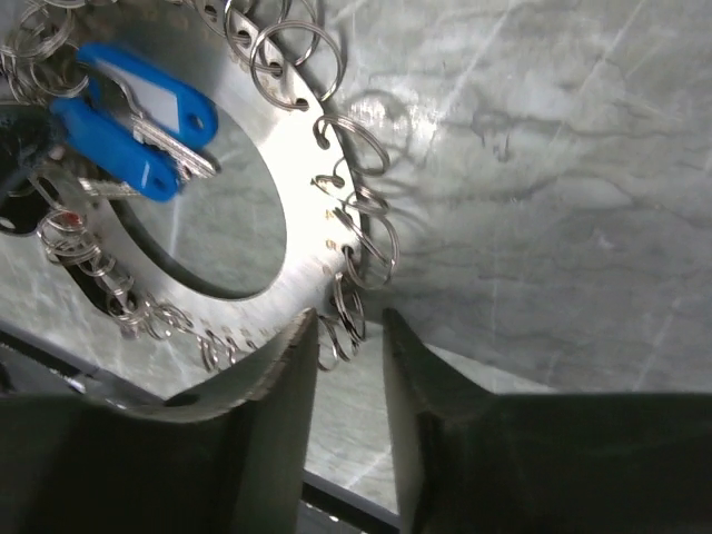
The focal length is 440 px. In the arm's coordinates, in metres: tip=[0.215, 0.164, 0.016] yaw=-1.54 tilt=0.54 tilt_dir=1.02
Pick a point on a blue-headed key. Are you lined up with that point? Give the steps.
Blue-headed key: at (184, 111)
Spot straight below the gripper: (354, 311)
Offset right in the picture: about -0.057 m
Offset up in the picture: about 0.063 m
Picture right, in the arm's axes = (cos(yaw), sin(yaw)) = (cos(-1.54), sin(-1.54)) = (0.031, -1.000)
Picture up, in the arm's axes = (-sin(yaw), cos(yaw)) = (1.000, 0.031)
Move = offset right * picture right + offset up * picture up = -0.057 * (0.031, -1.000) + 0.063 * (1.000, 0.031) = (0.061, 0.059) m
Goal = tip + move = (0.215, 0.164) + (0.061, 0.059) = (0.276, 0.223) m
Length of the move = sqrt(0.061^2 + 0.059^2) = 0.085 m
Lined up (within 0.02 m)? 0.085 >= 0.02, so no
